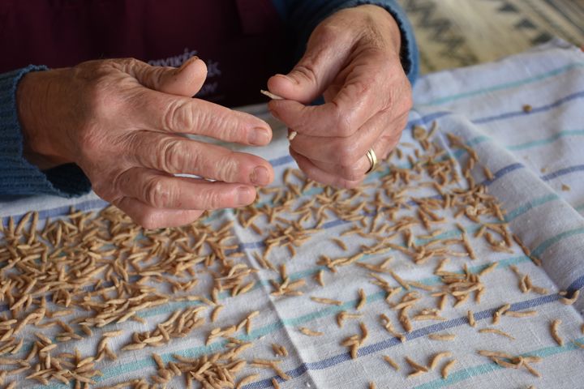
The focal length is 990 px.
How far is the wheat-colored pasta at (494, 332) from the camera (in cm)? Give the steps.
Opposite edges: (479, 329), (514, 337)
Real span: about 2.1 cm
Span in pixels = sqrt((514 - 479)^2 + (337 - 329)^2) = 36 px
Distance from the camera = focal length * real span / span in pixels = 990 * 2.1 / 36 = 57.8 cm
